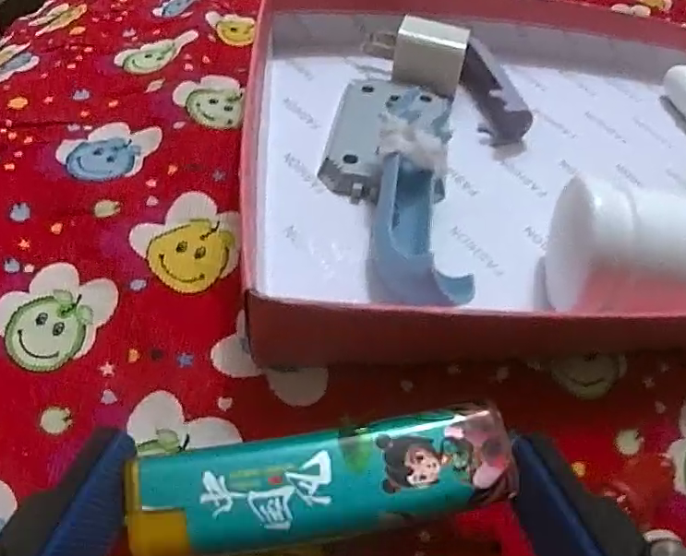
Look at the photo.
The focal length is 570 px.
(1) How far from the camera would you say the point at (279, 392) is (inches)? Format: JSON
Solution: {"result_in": 5.8}
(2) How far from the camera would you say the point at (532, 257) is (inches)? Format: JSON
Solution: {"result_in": 7.0}
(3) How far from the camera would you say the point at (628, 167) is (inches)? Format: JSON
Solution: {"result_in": 8.3}
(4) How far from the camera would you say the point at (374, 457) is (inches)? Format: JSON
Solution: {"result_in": 4.3}
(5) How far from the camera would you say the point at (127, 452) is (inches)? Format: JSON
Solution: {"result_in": 4.3}
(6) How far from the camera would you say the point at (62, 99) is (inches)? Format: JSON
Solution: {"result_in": 8.6}
